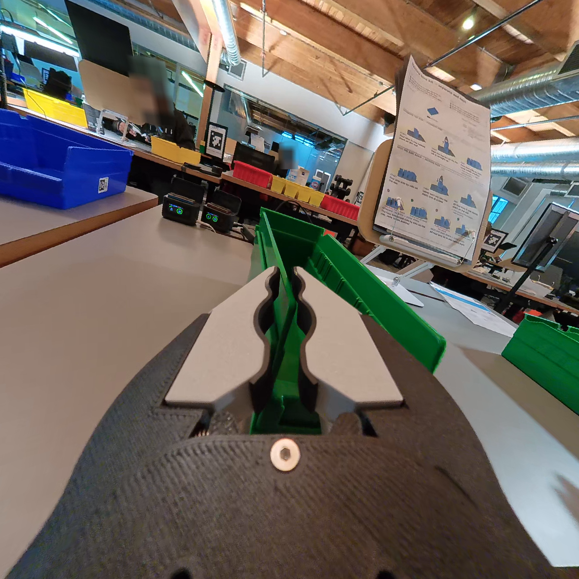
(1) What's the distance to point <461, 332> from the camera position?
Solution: approximately 0.580 metres
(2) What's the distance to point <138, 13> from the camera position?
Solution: approximately 4.819 metres
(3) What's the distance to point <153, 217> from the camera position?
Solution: approximately 0.553 metres
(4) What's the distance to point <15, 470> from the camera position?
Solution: approximately 0.130 metres
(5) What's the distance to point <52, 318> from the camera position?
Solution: approximately 0.223 metres
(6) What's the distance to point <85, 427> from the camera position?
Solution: approximately 0.158 metres
